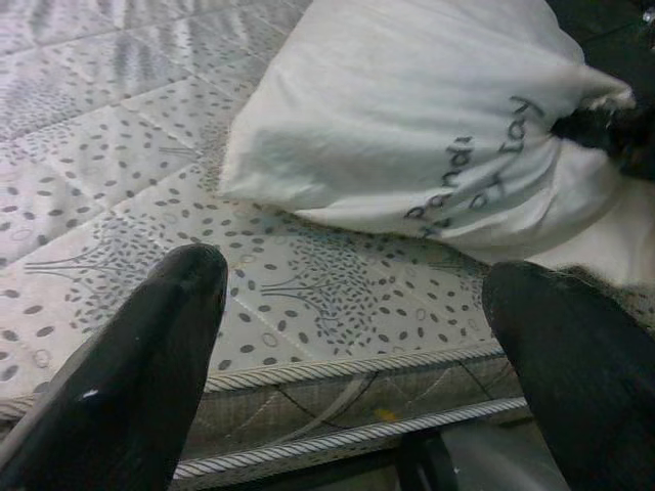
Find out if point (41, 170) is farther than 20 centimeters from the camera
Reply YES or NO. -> YES.
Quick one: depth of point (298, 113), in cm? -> 30.3 centimeters.
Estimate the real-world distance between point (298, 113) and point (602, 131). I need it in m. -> 0.229 meters.
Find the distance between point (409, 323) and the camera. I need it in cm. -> 32.4 centimeters.
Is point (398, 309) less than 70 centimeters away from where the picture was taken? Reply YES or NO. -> YES.
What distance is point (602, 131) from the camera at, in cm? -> 31.3 centimeters.
